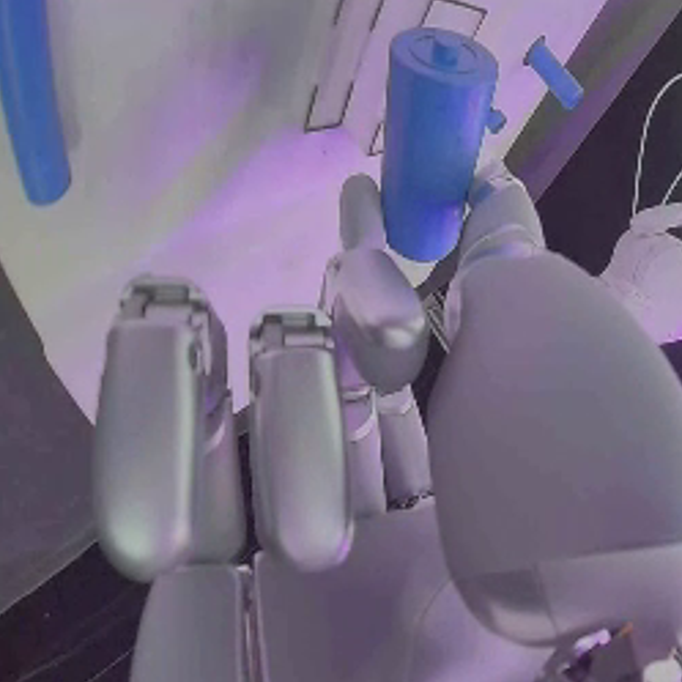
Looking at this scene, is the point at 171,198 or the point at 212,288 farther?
the point at 212,288

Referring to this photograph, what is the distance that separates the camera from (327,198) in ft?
0.66

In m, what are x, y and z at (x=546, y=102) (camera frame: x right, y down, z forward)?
(0.203, -0.197, 0.303)

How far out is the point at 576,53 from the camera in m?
0.25

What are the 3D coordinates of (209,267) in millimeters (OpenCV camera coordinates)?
(-65, -27, 178)

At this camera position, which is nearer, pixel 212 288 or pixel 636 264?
pixel 212 288

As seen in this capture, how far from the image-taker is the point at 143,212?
13.0 centimetres

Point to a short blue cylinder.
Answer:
(434, 141)

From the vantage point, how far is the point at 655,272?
232 mm

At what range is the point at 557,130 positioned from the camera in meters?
0.41

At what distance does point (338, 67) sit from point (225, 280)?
0.11 meters

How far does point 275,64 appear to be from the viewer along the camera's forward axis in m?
0.12

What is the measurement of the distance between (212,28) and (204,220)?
0.231 feet

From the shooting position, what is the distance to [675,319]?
0.23 meters

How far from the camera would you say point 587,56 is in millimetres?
263

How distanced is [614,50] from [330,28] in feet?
1.38

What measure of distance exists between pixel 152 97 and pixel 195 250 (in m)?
0.07

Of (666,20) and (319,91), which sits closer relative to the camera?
(319,91)
